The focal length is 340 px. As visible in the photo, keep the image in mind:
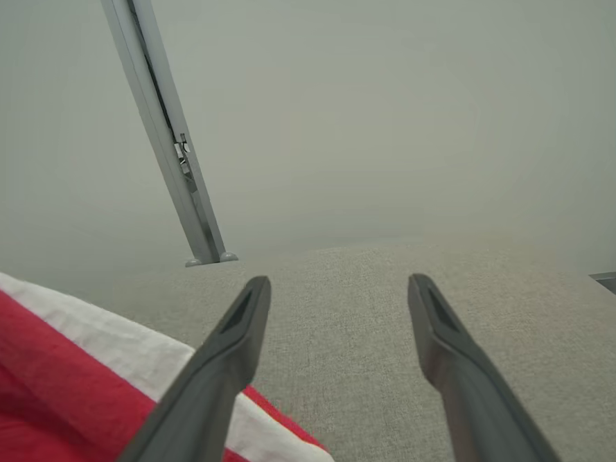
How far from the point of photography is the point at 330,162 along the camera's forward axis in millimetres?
684

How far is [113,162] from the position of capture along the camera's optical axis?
27.17 inches

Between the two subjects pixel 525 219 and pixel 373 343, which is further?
pixel 525 219

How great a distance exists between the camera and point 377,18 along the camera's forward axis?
0.579 metres

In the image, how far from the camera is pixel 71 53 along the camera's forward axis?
612 millimetres

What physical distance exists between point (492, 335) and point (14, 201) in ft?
2.897

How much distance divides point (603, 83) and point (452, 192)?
324mm

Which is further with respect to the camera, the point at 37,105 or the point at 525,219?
the point at 525,219

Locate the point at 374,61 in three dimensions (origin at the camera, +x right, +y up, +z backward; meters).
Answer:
(0.115, 0.293, -0.606)

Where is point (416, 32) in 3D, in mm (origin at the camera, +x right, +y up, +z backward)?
(182, 334, -584)

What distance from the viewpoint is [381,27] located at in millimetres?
584

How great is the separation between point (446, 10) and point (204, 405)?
68.5 cm

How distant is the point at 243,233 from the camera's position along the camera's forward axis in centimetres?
76.2

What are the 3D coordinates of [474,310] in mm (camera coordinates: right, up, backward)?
(152, -73, -299)

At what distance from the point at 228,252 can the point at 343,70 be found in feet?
1.441

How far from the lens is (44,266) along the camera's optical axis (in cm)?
78.8

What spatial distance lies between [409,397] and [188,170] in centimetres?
61.8

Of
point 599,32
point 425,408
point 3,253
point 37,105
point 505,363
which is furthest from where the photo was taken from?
point 3,253

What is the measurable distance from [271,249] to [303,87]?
1.105 feet

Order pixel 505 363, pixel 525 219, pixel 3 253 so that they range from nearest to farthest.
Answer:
pixel 505 363 < pixel 525 219 < pixel 3 253

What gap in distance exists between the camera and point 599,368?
223 mm

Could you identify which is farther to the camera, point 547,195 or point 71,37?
point 547,195

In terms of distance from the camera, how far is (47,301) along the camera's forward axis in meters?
0.171
